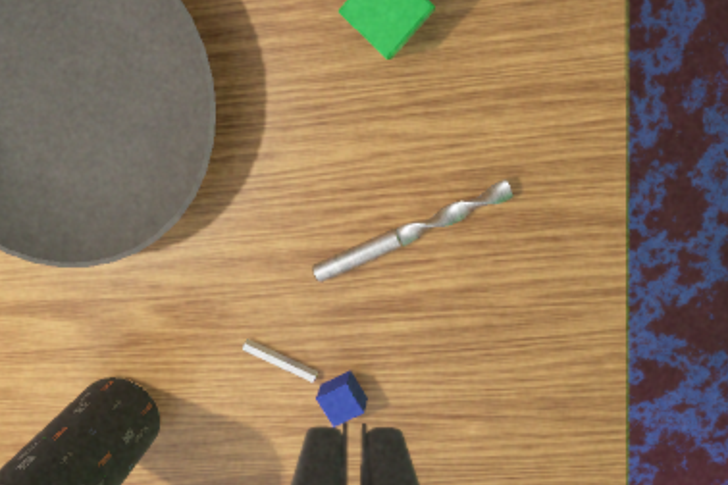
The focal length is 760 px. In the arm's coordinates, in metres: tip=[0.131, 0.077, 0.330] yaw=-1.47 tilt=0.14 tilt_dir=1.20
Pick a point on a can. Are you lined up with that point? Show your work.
Can: at (58, 482)
Where the gripper would land: (417, 174)
Error right in the picture ≈ -0.163 m
Error up in the picture ≈ -0.136 m
Picture right, in the arm's axes = (cos(yaw), sin(yaw)) = (cos(-1.47), sin(-1.47)) = (0.101, -0.995)
Picture up, in the arm's axes = (-sin(yaw), cos(yaw)) = (0.995, 0.101)
Move = error right × picture right + error up × picture up = -0.163 × (0.101, -0.995) + (-0.136) × (0.995, 0.101) = (-0.152, 0.148) m
Target = tip + move = (0.131, 0.077) + (-0.152, 0.148) = (-0.021, 0.225) m
Length of the move = √((-0.152)² + 0.148²) = 0.212 m
Lined up (within 0.02 m)? 0.212 ≥ 0.02, so no
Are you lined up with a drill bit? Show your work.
Drill bit: at (407, 233)
Where the gripper would land: (417, 174)
Error right in the picture ≈ -0.004 m
Error up in the picture ≈ -0.032 m
Picture right, in the arm's axes = (cos(yaw), sin(yaw)) = (cos(-1.47), sin(-1.47)) = (0.101, -0.995)
Picture up, in the arm's axes = (-sin(yaw), cos(yaw)) = (0.995, 0.101)
Move = error right × picture right + error up × picture up = -0.004 × (0.101, -0.995) + (-0.032) × (0.995, 0.101) = (-0.032, 0.001) m
Target = tip + move = (0.131, 0.077) + (-0.032, 0.001) = (0.099, 0.078) m
Length of the move = √((-0.032)² + 0.001²) = 0.032 m
Lined up (within 0.02 m)? 0.032 ≥ 0.02, so no
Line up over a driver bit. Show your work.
Driver bit: at (280, 360)
Where the gripper would land: (417, 174)
Error right in the picture ≈ -0.076 m
Error up in the picture ≈ -0.112 m
Picture right, in the arm's axes = (cos(yaw), sin(yaw)) = (cos(-1.47), sin(-1.47)) = (0.101, -0.995)
Picture up, in the arm's axes = (-sin(yaw), cos(yaw)) = (0.995, 0.101)
Move = error right × picture right + error up × picture up = -0.076 × (0.101, -0.995) + (-0.112) × (0.995, 0.101) = (-0.119, 0.064) m
Target = tip + move = (0.131, 0.077) + (-0.119, 0.064) = (0.012, 0.141) m
Length of the move = √((-0.119)² + 0.064²) = 0.135 m
Already lined up (within 0.02 m)? 0.135 ≥ 0.02, so no
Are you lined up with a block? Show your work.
Block: at (386, 8)
Where the gripper would land: (417, 174)
Error right in the picture ≈ -0.018 m
Error up in the picture ≈ 0.081 m
Picture right, in the arm's axes = (cos(yaw), sin(yaw)) = (cos(-1.47), sin(-1.47)) = (0.101, -0.995)
Picture up, in the arm's axes = (-sin(yaw), cos(yaw)) = (0.995, 0.101)
Move = error right × picture right + error up × picture up = -0.018 × (0.101, -0.995) + 0.081 × (0.995, 0.101) = (0.079, 0.026) m
Target = tip + move = (0.131, 0.077) + (0.079, 0.026) = (0.210, 0.103) m
Length of the move = √(0.079² + 0.026²) = 0.083 m
Lined up (within 0.02 m)? 0.083 ≥ 0.02, so no
